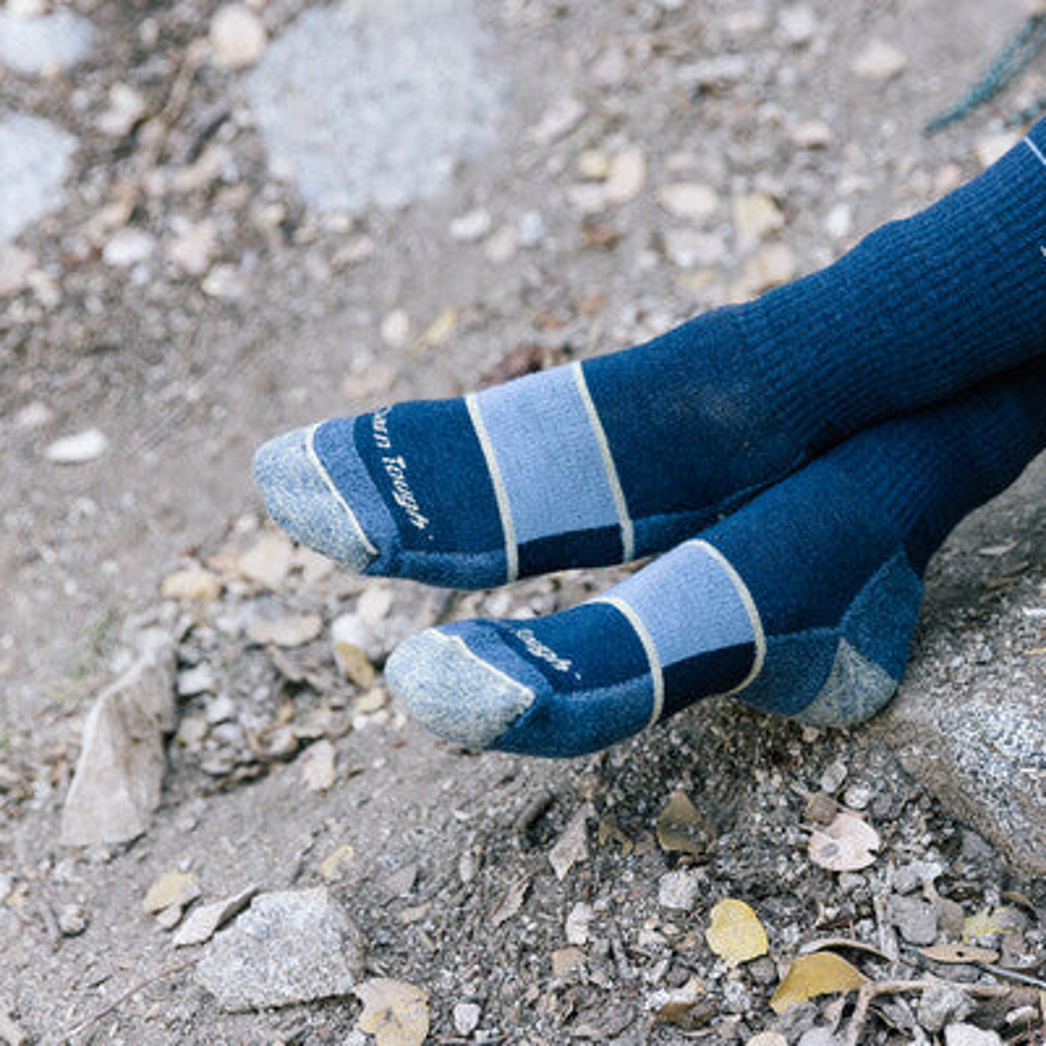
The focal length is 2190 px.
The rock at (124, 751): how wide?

0.045 m

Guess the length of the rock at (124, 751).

0.115 m

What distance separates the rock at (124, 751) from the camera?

1.147 m

